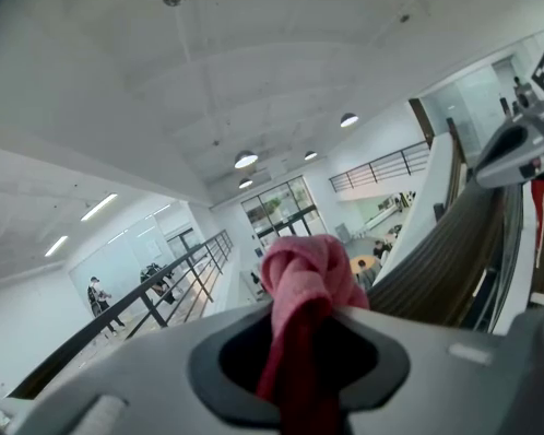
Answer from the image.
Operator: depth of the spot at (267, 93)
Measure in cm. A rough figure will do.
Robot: 345 centimeters.
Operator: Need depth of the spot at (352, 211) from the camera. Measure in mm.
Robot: 8564 millimeters.
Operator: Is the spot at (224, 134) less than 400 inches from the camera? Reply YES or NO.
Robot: YES.
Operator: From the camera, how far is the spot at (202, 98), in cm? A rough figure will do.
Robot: 281 centimeters.
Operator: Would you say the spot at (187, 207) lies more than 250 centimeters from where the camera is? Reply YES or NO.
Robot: YES.
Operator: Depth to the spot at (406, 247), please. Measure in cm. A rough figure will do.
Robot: 184 centimeters.
